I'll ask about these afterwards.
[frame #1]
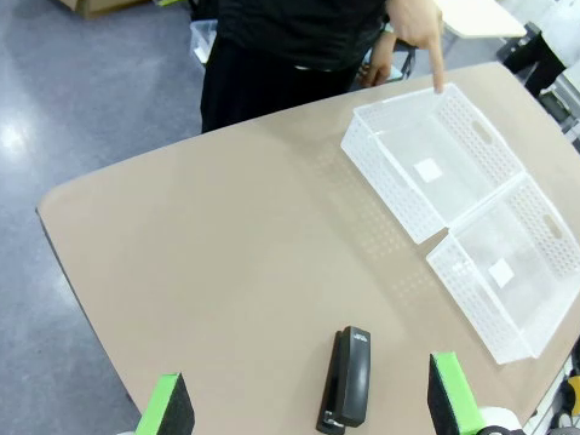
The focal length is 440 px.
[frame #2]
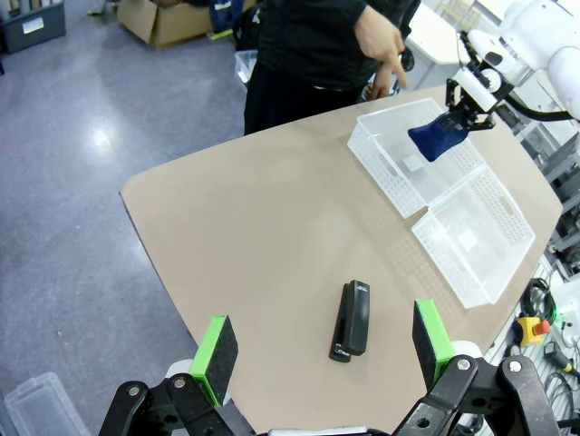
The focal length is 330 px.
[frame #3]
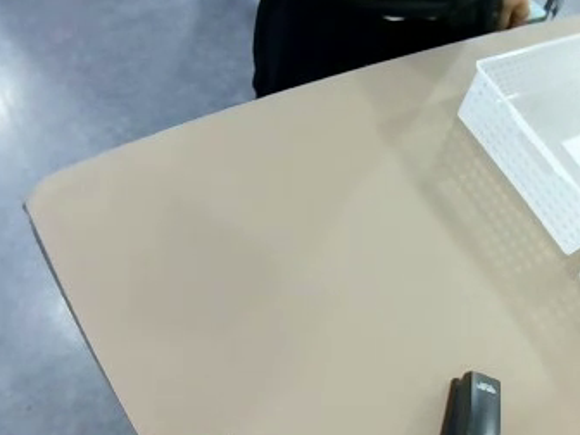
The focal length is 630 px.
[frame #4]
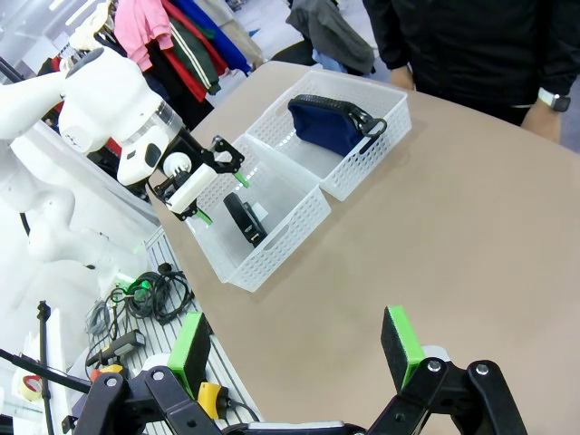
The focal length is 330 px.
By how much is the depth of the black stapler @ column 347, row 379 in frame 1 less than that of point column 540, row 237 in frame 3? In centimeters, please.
16.6 cm

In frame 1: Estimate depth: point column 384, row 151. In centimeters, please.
59.5 cm

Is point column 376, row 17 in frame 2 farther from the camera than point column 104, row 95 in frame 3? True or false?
false

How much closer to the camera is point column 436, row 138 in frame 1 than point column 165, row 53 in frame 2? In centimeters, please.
113.6 cm

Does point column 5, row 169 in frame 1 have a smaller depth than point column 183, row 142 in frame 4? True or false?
false

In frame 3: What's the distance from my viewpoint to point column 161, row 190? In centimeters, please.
52.5 cm

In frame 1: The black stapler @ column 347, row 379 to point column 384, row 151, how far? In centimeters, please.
31.4 cm

